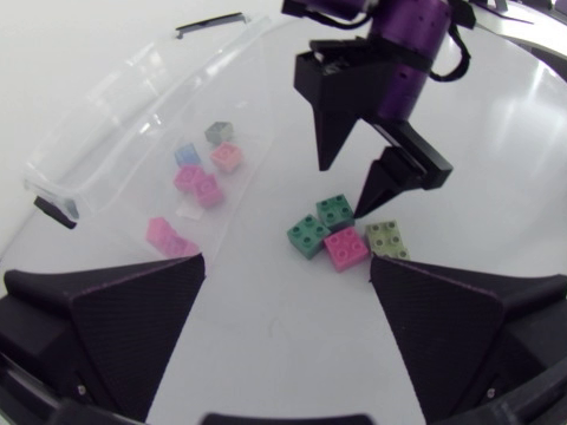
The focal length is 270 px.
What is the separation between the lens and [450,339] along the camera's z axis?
54 mm

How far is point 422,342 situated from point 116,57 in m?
0.67

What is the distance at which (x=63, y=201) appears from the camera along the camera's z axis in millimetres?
120

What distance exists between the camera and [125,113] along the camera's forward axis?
276mm

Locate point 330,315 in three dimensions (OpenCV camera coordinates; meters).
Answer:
(0.041, 0.093, 0.226)

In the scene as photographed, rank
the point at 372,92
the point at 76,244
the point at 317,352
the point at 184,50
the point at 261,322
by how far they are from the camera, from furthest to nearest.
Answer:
the point at 76,244, the point at 184,50, the point at 261,322, the point at 317,352, the point at 372,92

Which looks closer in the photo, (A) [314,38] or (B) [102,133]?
(B) [102,133]

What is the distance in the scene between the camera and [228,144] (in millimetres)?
261

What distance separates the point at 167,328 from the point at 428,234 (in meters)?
0.25

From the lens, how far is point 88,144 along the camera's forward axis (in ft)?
0.78

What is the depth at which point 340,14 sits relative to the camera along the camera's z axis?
0.14 meters

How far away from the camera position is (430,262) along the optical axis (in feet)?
0.76

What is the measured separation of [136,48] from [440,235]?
673mm

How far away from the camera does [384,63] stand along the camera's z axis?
0.15 m

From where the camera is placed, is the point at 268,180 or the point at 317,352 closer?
the point at 317,352

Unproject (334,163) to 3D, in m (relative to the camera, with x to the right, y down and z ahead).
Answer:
(0.064, -0.061, 0.326)

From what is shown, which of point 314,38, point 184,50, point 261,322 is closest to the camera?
point 261,322

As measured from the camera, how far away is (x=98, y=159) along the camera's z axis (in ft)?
0.83

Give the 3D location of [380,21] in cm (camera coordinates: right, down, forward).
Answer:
(6.8, -13.0, 14.2)

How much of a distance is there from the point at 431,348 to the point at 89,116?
34.7cm

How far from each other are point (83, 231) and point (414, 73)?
1.582ft

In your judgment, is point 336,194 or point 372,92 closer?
point 372,92

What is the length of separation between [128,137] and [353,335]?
8.92 inches
